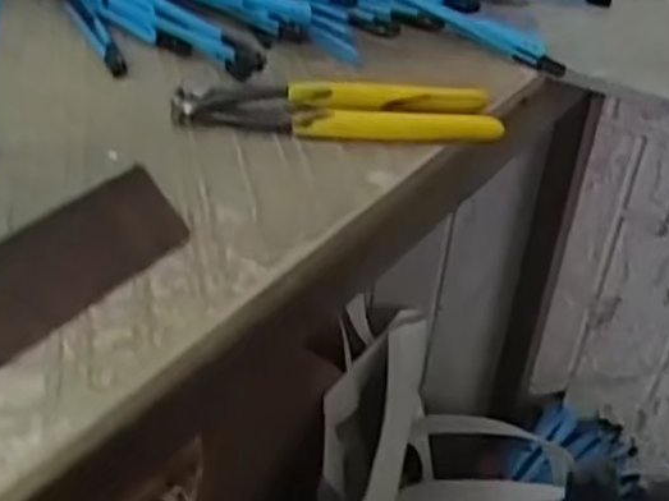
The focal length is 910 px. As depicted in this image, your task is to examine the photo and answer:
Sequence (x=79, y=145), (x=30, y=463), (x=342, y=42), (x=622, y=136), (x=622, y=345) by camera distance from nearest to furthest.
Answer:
(x=30, y=463)
(x=79, y=145)
(x=342, y=42)
(x=622, y=136)
(x=622, y=345)

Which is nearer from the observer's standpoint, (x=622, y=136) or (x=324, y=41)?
(x=324, y=41)

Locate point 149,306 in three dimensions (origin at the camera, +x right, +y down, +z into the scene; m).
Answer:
(-0.068, 0.020, 0.334)

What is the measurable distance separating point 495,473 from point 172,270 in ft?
1.620

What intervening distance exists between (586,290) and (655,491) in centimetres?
20.7

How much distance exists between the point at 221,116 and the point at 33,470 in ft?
0.746

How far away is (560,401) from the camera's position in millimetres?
899

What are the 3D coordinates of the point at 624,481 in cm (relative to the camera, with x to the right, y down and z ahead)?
(28.1, 22.4, 86.8)

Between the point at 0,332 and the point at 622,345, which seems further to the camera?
the point at 622,345

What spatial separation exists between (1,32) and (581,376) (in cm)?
60.9

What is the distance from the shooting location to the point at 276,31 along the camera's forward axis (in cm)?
55.4

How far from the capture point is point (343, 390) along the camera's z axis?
30.51 inches

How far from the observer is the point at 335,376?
30.38 inches

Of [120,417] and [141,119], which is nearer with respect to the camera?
[120,417]

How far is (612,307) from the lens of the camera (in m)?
0.860

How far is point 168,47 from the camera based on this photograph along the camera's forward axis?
20.83 inches

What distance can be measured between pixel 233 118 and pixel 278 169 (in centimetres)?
4.3

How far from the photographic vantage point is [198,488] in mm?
643

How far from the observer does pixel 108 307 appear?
332 mm

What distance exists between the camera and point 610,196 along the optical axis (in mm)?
779

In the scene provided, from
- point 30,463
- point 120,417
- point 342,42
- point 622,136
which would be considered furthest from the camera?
point 622,136

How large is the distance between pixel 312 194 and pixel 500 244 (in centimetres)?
52.4

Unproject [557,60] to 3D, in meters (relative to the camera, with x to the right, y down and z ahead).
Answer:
(0.139, -0.119, 0.564)
